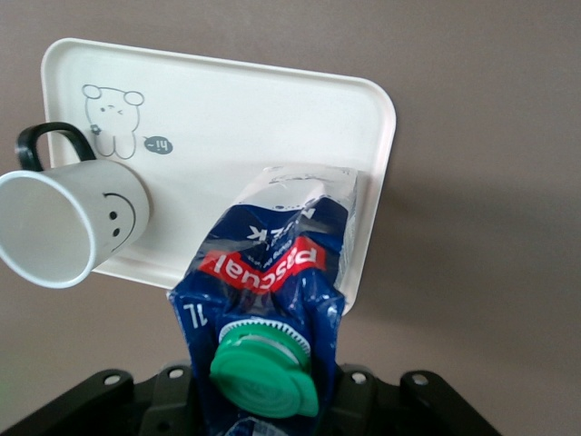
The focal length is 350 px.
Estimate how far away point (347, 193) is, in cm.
20.4
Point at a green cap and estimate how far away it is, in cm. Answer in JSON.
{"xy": [263, 365], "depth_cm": 9.8}
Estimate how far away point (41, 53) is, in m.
0.309
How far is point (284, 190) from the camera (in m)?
0.184
